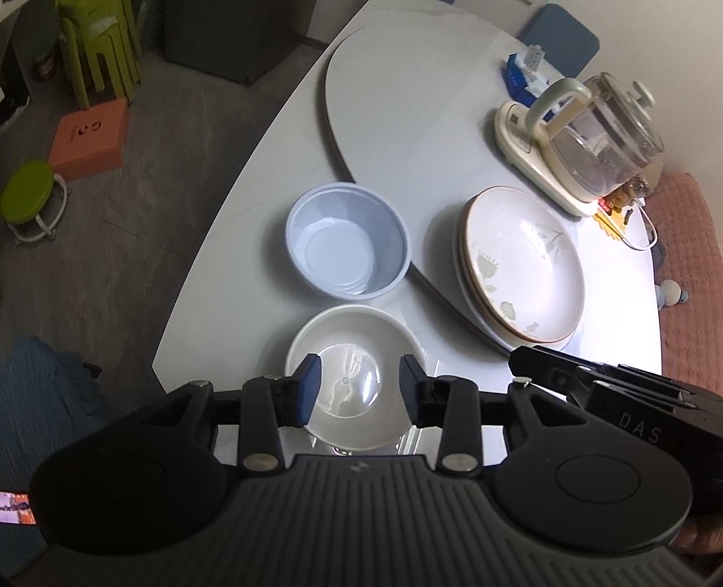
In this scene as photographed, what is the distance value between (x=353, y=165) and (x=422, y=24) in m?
0.550

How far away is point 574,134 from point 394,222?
319 millimetres

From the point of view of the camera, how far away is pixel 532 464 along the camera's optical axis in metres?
0.054

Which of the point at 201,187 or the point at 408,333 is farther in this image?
the point at 201,187

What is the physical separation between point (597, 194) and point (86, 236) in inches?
57.84

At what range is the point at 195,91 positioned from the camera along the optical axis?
1277 mm

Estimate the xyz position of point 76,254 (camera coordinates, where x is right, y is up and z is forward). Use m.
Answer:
(-1.028, 0.104, 0.902)

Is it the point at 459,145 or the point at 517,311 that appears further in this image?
the point at 459,145

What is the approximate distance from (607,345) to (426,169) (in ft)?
1.267

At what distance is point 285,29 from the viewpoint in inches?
49.97

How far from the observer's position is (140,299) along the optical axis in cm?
95.4

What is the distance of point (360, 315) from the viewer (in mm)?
290

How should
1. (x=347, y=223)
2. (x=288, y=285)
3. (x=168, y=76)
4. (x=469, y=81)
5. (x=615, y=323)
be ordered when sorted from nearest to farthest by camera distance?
(x=288, y=285) → (x=347, y=223) → (x=615, y=323) → (x=469, y=81) → (x=168, y=76)

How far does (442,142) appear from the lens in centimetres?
43.5

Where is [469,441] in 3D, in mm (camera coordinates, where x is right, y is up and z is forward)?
(25, -36, 69)

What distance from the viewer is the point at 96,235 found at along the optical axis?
3.115 ft

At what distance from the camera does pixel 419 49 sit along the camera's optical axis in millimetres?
536

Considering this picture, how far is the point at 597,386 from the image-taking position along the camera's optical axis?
0.115 m

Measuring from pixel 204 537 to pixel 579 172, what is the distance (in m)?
0.555

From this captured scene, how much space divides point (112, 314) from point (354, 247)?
0.992 metres

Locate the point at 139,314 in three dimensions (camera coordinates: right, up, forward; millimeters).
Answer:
(-724, -99, 939)

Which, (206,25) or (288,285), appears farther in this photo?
(206,25)

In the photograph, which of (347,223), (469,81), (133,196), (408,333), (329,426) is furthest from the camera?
(133,196)
